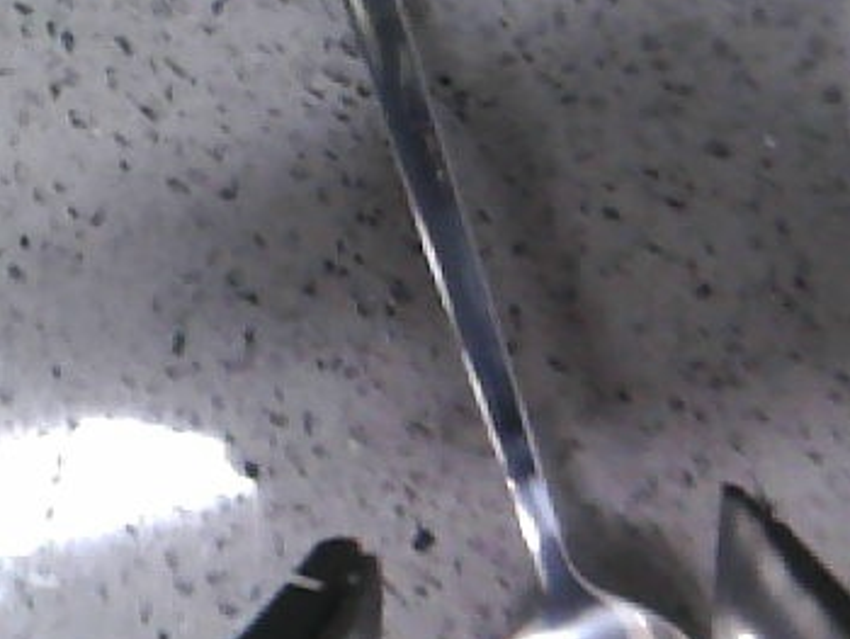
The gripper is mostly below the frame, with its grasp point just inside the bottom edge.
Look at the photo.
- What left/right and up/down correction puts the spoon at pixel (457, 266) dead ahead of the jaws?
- 1.4 cm to the left / 1.5 cm up
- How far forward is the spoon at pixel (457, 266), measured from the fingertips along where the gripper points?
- 6.4 cm
